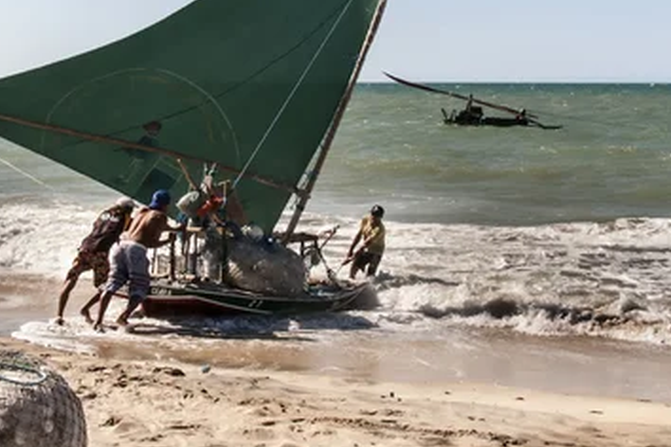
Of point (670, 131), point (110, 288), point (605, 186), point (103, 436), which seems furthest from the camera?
point (670, 131)

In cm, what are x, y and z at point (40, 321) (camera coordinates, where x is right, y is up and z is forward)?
(-348, -115, 1127)

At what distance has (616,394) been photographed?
9.03 m

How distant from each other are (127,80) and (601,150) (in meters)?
29.3

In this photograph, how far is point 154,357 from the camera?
9.52 metres

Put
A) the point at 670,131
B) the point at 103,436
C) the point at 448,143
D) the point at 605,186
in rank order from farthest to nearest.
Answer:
1. the point at 670,131
2. the point at 448,143
3. the point at 605,186
4. the point at 103,436

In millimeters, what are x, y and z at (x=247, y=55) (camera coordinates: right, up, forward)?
(-1087, 2070, 11602)

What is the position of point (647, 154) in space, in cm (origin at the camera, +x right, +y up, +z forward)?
(1194, 266, 3612)

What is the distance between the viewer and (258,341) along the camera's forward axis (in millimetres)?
10304

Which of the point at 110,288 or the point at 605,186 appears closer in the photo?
the point at 110,288

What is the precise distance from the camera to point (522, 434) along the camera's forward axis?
7043 millimetres

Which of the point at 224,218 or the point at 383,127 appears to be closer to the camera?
the point at 224,218

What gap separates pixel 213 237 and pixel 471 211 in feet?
41.3

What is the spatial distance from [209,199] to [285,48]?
91.6 inches

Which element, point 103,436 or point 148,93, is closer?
point 103,436

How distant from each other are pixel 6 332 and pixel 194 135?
3148 mm

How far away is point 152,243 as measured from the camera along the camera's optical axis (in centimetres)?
1029

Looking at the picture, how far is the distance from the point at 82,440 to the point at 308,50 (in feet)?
26.7

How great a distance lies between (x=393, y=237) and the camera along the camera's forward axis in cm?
1855

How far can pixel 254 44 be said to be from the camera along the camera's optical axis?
1162cm

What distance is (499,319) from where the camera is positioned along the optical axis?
1209cm

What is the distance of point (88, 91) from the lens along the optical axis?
1098 centimetres

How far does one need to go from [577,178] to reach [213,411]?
23505 millimetres
